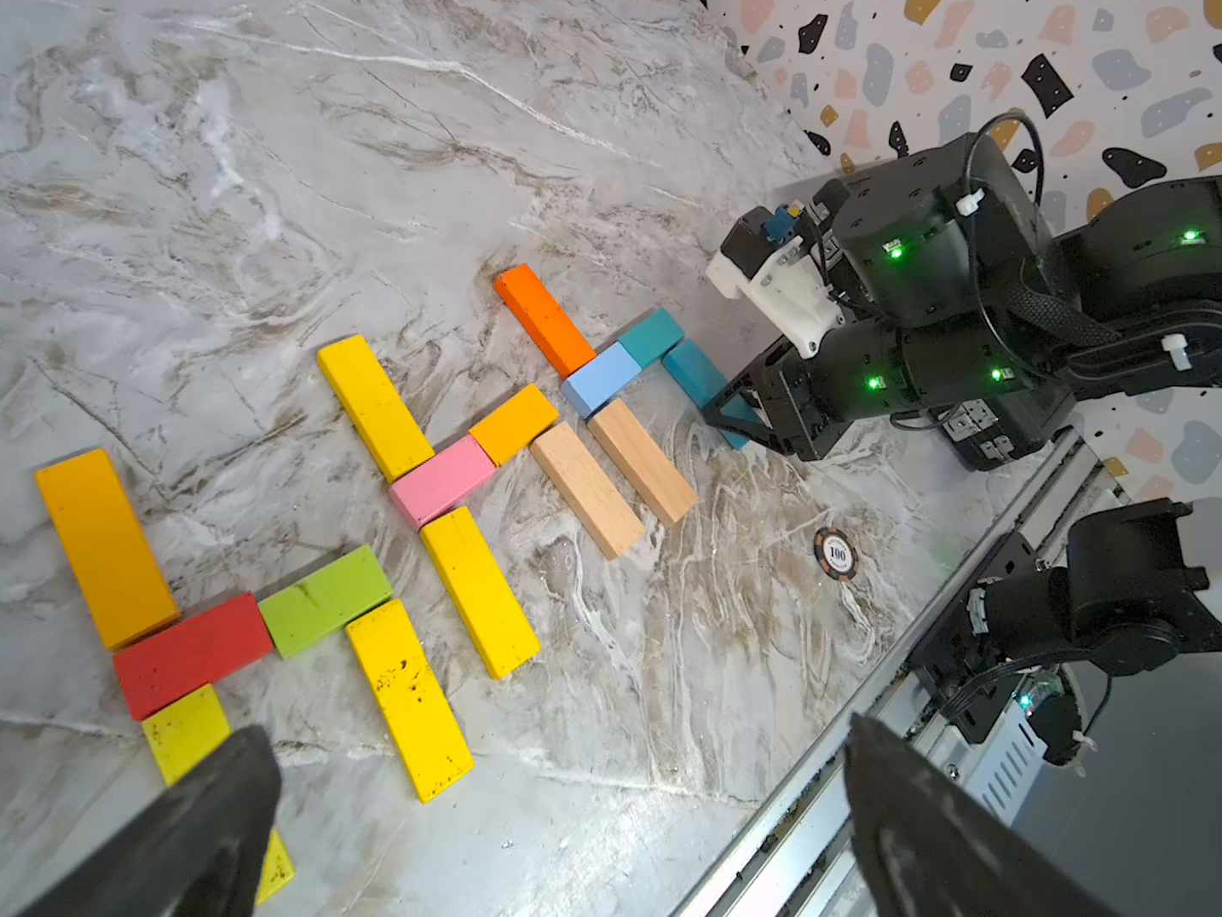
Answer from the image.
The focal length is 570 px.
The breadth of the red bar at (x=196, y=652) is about 3.0cm.
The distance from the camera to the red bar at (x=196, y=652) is 26.9cm.
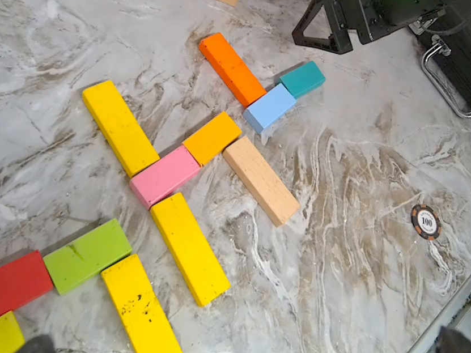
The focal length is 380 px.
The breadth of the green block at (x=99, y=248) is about 3.1cm.
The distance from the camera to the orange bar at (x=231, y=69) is 42.8cm.
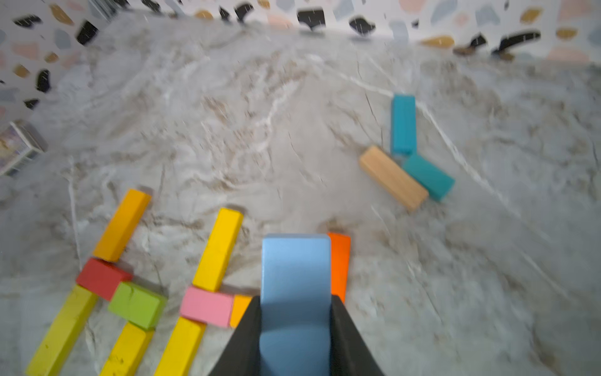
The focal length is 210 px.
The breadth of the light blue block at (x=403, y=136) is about 3.3cm.
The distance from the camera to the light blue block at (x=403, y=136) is 29.0cm.
